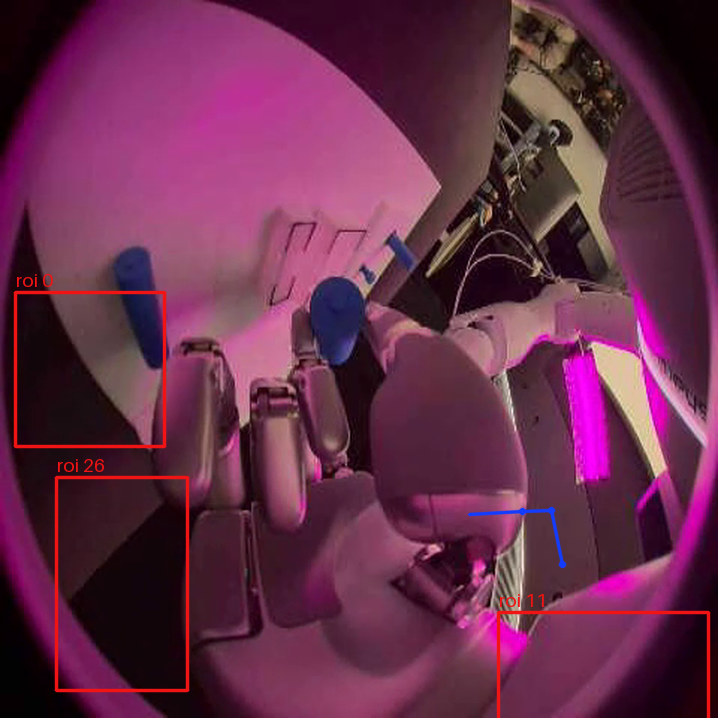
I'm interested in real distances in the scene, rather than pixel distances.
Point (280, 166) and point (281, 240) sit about 0.03 m from each other.
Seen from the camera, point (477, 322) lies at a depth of 0.33 m.
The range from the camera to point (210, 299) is 0.10 m.
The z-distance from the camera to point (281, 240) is 0.10 m.
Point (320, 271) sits 0.15 m from the camera.
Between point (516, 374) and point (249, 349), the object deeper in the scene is point (516, 374).
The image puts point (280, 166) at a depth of 0.08 m.
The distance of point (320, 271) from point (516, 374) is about 3.37 m.
